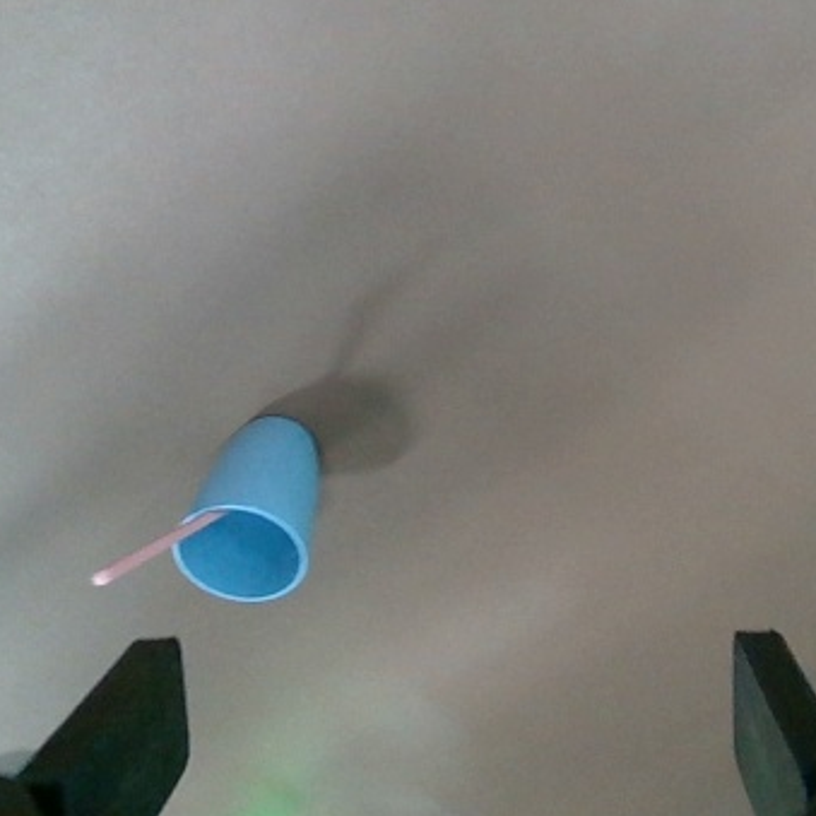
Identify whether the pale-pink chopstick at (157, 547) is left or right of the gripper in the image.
Pretty sure it's left.
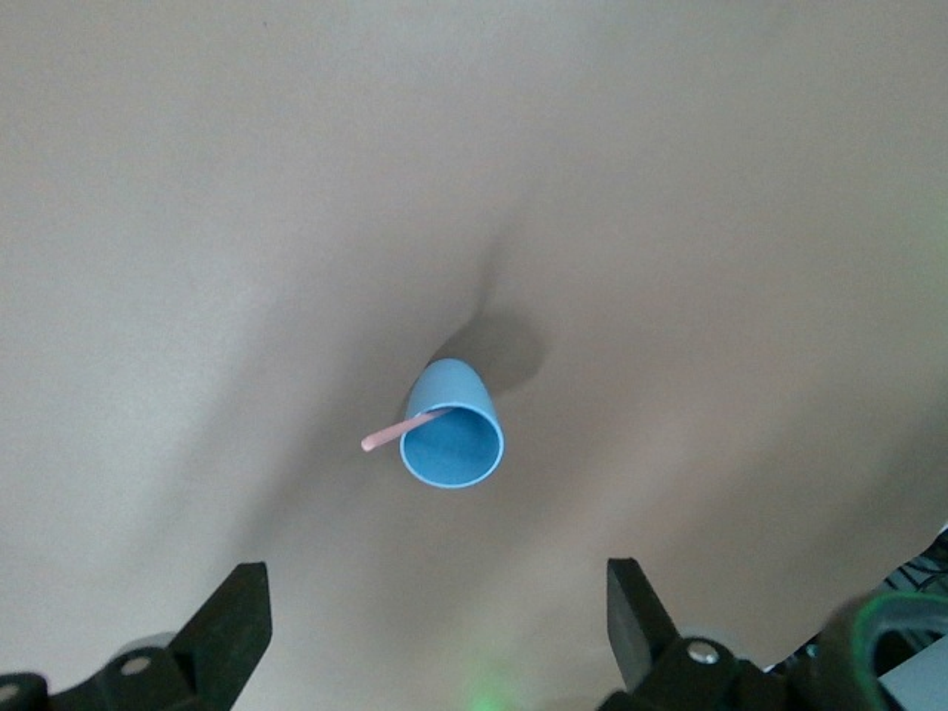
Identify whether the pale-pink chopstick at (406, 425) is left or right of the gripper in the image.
Pretty sure it's left.
